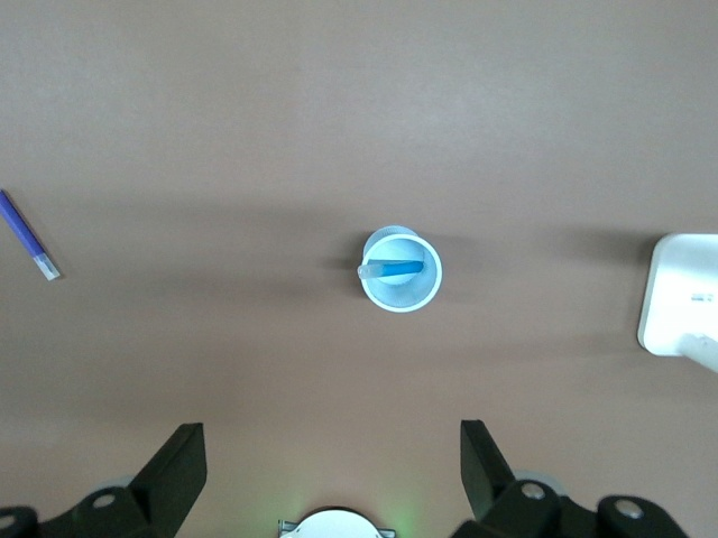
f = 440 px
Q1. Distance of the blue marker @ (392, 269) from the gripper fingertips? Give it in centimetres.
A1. Measured at the fingertips, my distance to the blue marker @ (392, 269) is 41 centimetres.

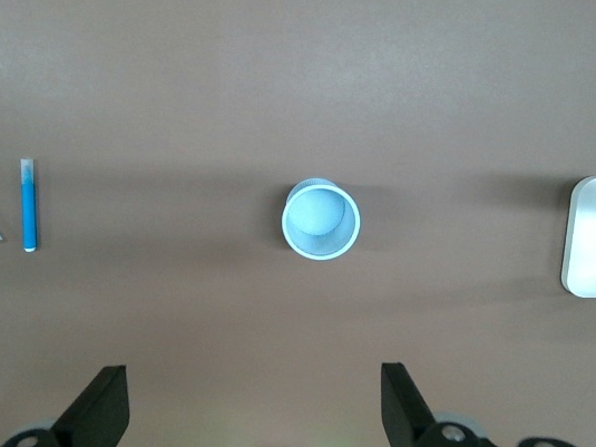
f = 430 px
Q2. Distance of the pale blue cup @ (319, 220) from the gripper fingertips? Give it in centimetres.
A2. Measured at the fingertips, my distance to the pale blue cup @ (319, 220) is 43 centimetres.

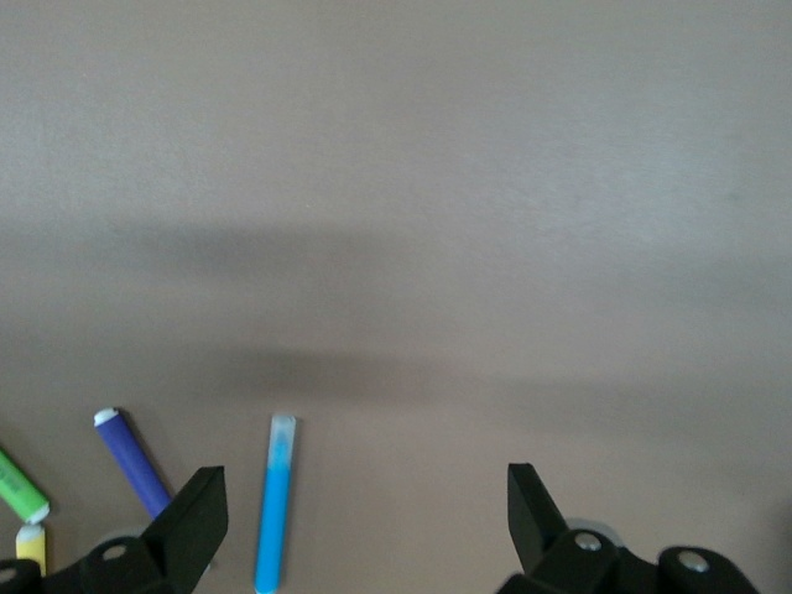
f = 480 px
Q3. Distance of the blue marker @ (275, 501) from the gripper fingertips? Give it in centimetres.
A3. Measured at the fingertips, my distance to the blue marker @ (275, 501) is 19 centimetres.

